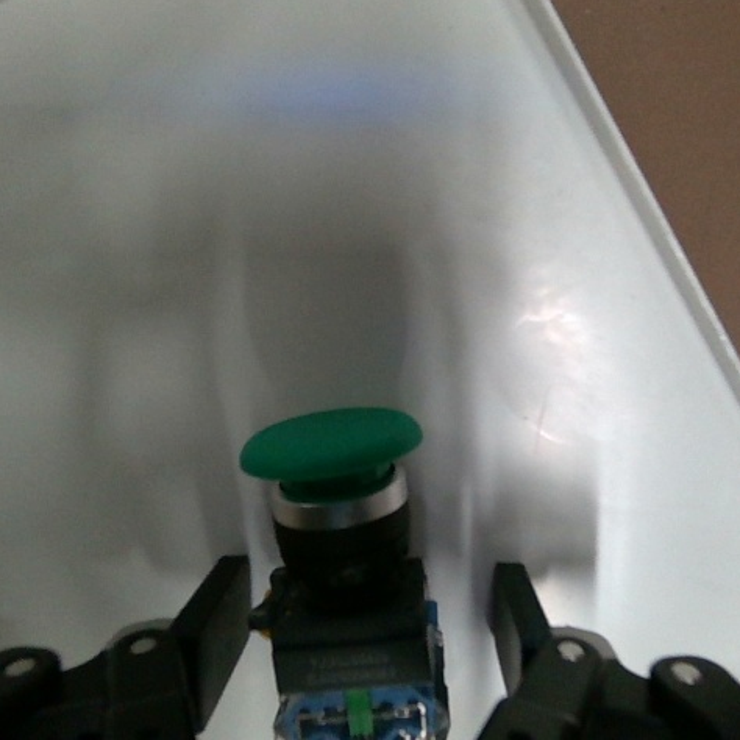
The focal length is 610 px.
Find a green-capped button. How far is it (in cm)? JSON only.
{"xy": [334, 455], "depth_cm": 12.2}
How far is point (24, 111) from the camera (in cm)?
15.4
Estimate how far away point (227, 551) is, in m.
0.165
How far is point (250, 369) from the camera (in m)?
0.160
